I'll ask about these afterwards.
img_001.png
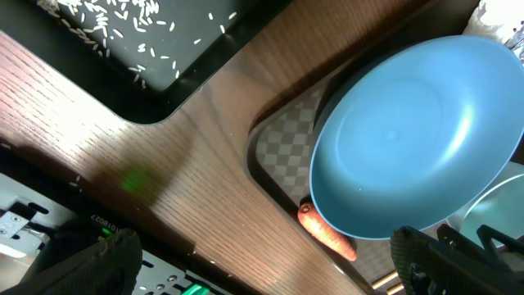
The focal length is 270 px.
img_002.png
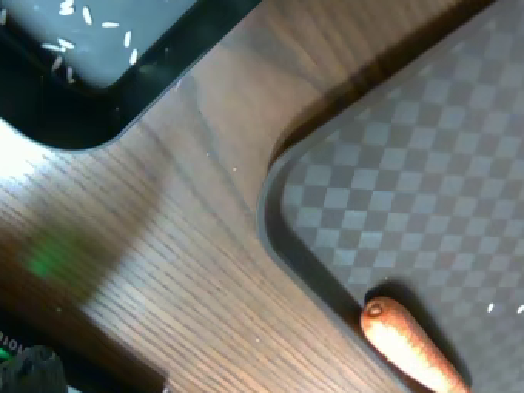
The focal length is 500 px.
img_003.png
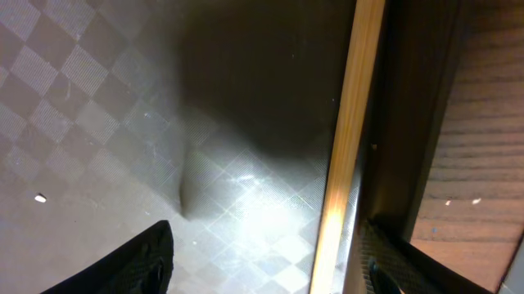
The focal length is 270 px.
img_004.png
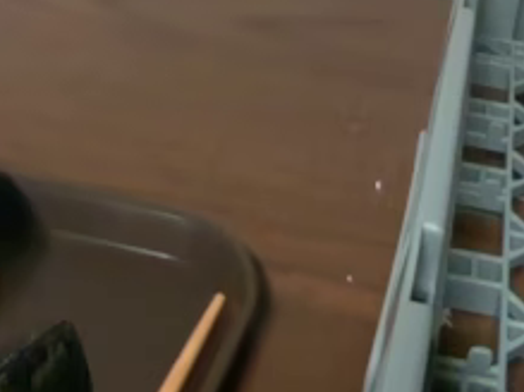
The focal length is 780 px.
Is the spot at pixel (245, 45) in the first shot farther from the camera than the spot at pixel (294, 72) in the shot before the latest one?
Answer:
Yes
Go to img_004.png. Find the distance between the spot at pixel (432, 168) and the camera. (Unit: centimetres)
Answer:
24.2 cm
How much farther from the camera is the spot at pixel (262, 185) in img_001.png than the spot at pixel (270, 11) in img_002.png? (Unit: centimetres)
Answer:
5.8 cm
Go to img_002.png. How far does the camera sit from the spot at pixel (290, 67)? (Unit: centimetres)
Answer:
22.2 cm
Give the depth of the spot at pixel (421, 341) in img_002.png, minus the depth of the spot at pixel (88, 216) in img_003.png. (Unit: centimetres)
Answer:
17.4 cm
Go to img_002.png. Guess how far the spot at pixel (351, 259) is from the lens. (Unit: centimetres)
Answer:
28.0 cm
